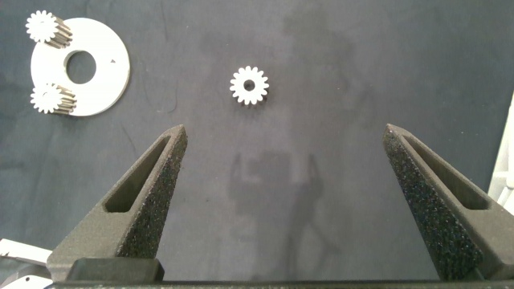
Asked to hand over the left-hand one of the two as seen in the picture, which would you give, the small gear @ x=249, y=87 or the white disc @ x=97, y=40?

the white disc

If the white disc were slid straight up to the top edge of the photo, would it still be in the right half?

no

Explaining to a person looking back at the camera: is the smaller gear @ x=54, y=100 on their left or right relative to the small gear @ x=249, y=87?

right

